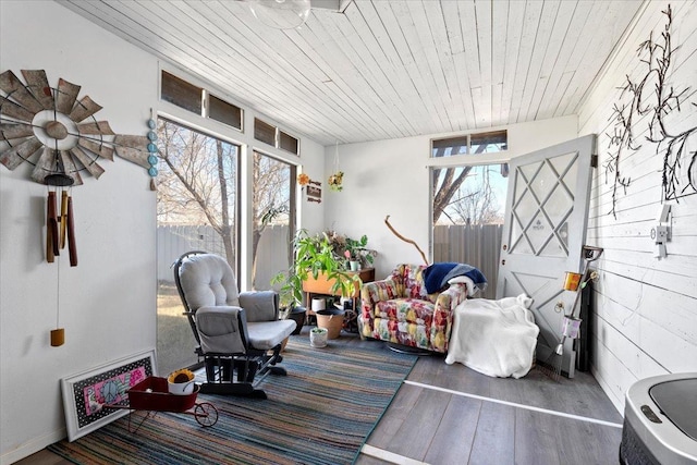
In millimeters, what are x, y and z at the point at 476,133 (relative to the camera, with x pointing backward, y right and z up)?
(-4094, 1624, 1258)

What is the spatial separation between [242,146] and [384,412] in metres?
2.82

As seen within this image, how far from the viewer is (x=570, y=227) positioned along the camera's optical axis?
286 cm

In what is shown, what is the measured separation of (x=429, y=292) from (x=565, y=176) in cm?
172

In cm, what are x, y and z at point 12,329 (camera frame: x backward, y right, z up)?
(-171, -179, -52)

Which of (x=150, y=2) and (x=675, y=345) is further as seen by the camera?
(x=150, y=2)

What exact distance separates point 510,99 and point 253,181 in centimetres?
278

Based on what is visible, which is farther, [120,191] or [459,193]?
[459,193]

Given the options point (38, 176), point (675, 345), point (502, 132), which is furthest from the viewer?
point (502, 132)

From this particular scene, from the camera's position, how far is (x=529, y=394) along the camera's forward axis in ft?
7.91

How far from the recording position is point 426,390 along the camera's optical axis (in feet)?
8.15

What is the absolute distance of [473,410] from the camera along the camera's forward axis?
7.22 feet

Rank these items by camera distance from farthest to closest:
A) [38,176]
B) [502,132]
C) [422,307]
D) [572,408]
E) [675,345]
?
[502,132] > [422,307] > [572,408] > [38,176] > [675,345]

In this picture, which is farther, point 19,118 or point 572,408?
point 572,408

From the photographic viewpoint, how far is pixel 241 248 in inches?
135

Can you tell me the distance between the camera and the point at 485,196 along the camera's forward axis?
162 inches

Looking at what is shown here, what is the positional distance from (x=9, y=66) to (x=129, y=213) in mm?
970

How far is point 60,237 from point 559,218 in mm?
3839

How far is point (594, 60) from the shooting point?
2.46 m

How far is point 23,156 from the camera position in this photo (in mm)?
1753

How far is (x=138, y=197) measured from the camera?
92.4 inches

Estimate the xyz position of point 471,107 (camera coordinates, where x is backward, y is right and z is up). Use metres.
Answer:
(-3.37, 1.28, 1.31)

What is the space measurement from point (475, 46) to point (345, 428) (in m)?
2.69
